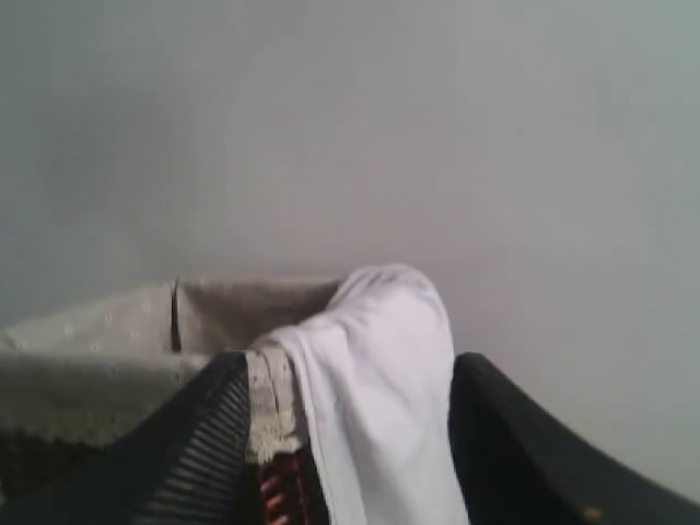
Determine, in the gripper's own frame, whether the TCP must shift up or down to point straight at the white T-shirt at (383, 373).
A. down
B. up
A
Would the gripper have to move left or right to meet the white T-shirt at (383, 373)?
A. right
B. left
A
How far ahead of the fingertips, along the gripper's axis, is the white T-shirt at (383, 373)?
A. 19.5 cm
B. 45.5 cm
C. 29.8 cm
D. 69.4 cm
A
